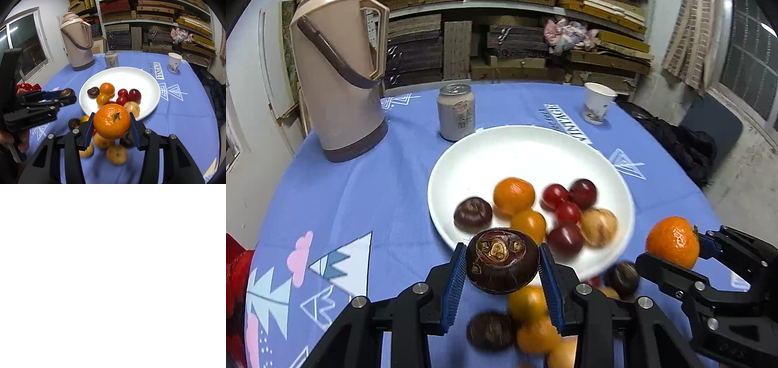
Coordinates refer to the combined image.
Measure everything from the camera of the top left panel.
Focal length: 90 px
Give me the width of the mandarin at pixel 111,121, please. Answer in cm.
4 cm
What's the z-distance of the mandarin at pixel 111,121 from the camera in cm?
9 cm
